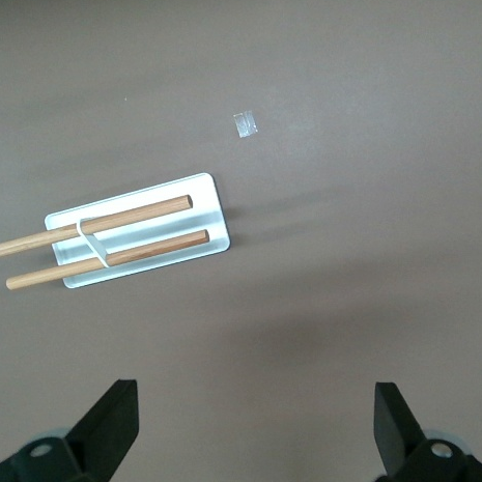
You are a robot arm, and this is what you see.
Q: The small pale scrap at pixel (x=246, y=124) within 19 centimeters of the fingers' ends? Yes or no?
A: No
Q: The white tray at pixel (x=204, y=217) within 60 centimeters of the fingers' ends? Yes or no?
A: Yes
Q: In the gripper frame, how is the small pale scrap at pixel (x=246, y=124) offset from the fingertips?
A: 3.8 centimeters left, 17.6 centimeters up and 37.0 centimeters forward
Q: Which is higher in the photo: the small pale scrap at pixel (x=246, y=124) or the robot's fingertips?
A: The small pale scrap at pixel (x=246, y=124)
